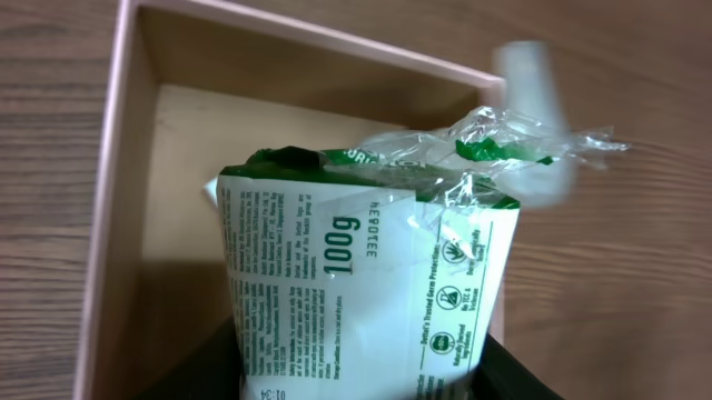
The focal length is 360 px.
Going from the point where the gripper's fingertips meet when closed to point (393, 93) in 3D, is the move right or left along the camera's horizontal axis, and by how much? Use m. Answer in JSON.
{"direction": "right", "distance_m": 0.023}

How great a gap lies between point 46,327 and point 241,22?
196 mm

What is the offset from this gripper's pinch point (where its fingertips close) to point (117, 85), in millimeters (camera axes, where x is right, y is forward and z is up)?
(-86, 35, 76)

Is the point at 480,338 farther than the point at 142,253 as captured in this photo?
No

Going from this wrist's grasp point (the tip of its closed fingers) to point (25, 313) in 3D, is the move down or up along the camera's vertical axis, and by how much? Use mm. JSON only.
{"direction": "down", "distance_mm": 27}

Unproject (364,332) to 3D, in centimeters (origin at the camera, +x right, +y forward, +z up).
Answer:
(0.1, 6.6, -2.4)

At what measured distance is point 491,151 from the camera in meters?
0.085

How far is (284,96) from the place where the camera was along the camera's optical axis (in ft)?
0.774

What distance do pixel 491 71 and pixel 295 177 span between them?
32.9 cm

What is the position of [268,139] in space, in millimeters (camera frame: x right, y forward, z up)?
(-61, 250, 43)

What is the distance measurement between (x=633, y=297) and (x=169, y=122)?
486mm

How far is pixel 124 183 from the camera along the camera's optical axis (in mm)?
148

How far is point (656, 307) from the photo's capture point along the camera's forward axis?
41.5 cm

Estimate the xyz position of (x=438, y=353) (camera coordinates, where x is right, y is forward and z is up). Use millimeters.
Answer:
(15, 67, -28)

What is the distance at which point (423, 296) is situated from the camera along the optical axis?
0.212 ft

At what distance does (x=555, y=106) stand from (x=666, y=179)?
0.202m

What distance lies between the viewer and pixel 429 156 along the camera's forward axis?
85 mm

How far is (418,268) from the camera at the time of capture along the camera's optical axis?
0.064 m

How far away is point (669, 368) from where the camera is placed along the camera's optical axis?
0.415m

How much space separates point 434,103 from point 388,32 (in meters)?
0.102

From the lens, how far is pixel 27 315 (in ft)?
0.640

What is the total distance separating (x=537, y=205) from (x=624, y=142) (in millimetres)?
162

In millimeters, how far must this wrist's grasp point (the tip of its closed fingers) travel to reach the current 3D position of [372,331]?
31

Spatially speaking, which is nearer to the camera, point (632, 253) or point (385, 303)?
point (385, 303)

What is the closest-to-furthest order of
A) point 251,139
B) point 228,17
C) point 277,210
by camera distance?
1. point 277,210
2. point 228,17
3. point 251,139

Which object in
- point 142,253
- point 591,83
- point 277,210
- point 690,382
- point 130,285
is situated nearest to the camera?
point 277,210
